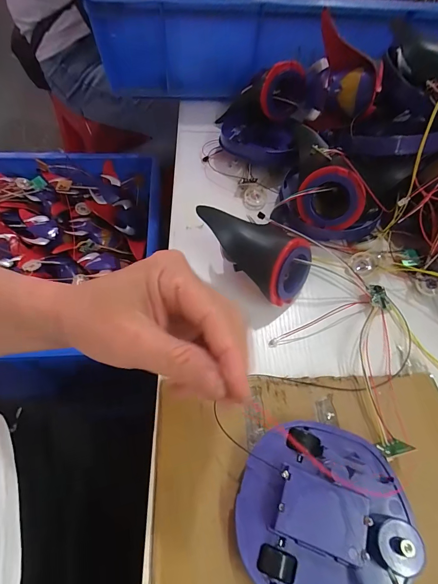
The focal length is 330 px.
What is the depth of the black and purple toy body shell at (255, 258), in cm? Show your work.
Edges: (195, 211), (310, 266)
Real span ≈ 11.0 cm
Span in the image = √((310 − 195)² + (266 − 211)²) = 127 px
Depth = focal length × real span / span in the image = 330 × 11.0 / 127 = 28.6 cm
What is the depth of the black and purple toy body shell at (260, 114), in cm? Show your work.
Edges: (278, 62), (278, 167)
Real span ≈ 12.9 cm
Span in the image = 167 − 62 = 105 px
Depth = focal length × real span / span in the image = 330 × 12.9 / 105 = 40.5 cm
